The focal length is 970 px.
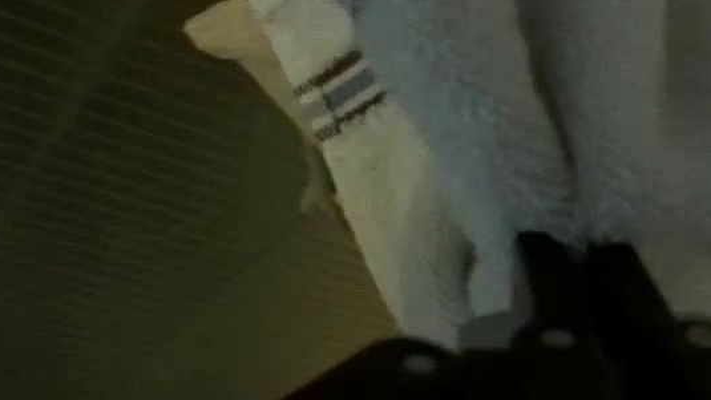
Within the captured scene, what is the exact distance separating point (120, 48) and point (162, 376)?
334mm

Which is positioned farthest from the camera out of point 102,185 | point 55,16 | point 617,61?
point 102,185

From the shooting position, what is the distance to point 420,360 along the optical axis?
0.120 metres

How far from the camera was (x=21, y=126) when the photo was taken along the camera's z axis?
1.468 ft

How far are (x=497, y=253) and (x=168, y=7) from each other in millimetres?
254

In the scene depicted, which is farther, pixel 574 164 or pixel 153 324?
pixel 153 324

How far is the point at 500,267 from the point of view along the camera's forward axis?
0.162 m

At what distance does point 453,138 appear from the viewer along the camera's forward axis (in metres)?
0.157

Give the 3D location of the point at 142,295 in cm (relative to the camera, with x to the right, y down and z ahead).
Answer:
(-12.6, 5.7, 58.6)

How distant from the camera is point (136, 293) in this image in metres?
0.583

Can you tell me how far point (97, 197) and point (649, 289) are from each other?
1.288 ft

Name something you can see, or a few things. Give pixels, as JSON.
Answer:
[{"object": "white towel", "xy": [667, 53]}]

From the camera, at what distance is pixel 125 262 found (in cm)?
55.3

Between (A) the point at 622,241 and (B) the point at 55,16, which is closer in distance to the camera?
(A) the point at 622,241

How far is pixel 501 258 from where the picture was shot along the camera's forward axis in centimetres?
16.2

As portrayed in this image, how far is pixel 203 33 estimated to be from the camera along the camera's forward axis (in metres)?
0.368

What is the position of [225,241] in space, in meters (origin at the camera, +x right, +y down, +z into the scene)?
(-0.071, 0.023, 0.536)
